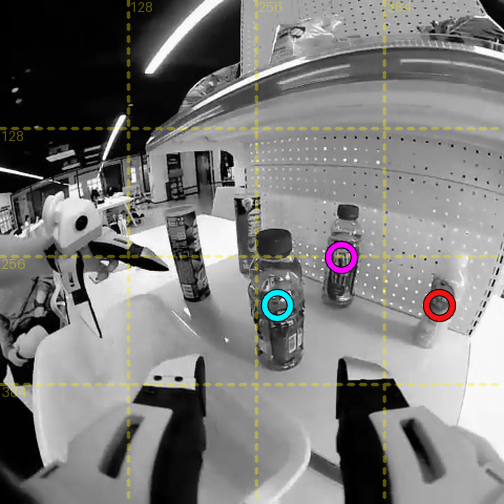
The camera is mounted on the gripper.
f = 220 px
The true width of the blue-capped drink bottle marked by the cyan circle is 6 cm.
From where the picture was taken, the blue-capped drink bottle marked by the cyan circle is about 25 cm away.
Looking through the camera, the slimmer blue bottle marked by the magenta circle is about 39 cm away.
